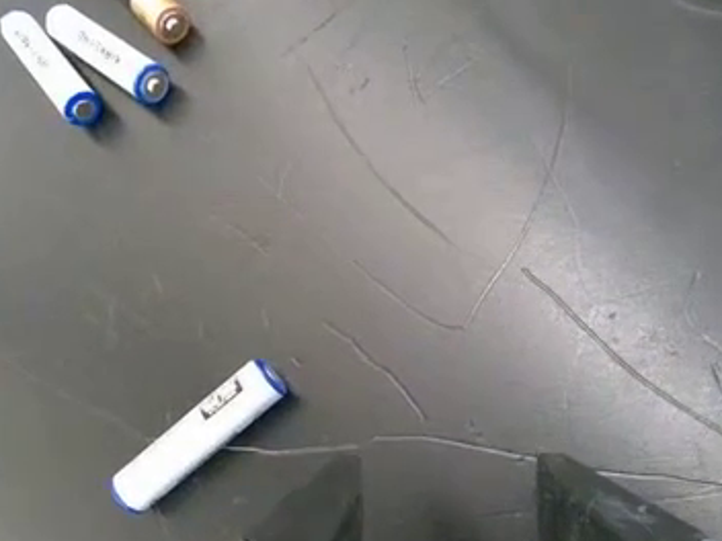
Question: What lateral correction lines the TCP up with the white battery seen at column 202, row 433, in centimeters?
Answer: Left by 4.8 centimeters

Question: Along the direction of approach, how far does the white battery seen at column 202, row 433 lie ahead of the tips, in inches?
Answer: 1.2 inches

